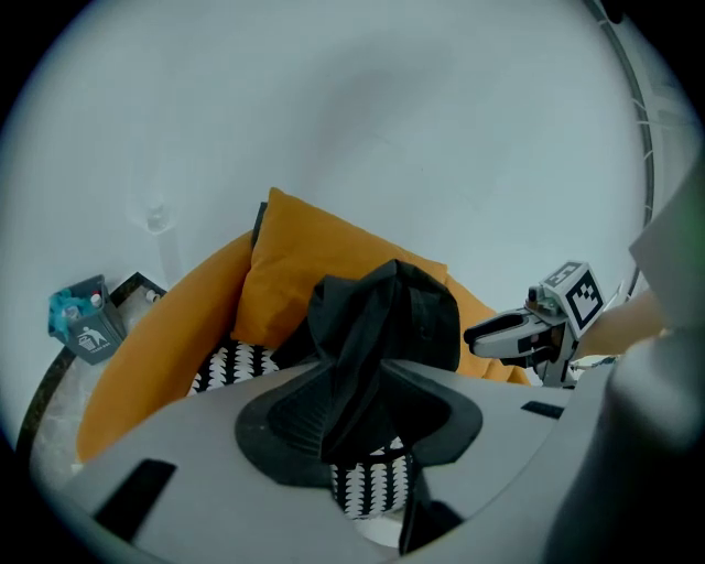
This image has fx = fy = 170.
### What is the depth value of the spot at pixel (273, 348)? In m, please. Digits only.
0.381

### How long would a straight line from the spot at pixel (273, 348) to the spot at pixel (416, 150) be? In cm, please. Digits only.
65.6

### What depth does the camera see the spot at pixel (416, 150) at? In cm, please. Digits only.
37.7

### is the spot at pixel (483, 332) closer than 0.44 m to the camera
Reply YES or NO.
YES

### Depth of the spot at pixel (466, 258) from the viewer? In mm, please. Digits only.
511

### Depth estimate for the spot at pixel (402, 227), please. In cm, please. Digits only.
48.2

